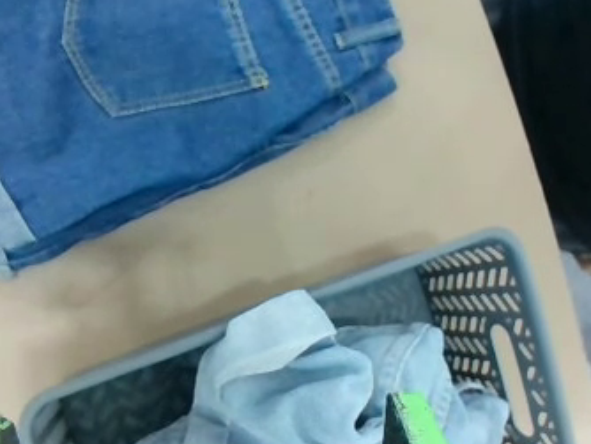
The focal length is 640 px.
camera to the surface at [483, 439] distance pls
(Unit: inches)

Roughly 14.3 inches

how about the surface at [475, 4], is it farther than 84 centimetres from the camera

Nope

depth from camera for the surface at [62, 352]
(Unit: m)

Roughly 0.417 metres

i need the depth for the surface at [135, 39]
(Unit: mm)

Roughly 412 millimetres

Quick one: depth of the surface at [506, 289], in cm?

Roughly 37.0 centimetres

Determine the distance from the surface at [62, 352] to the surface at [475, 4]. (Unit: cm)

Roughly 43.5 centimetres

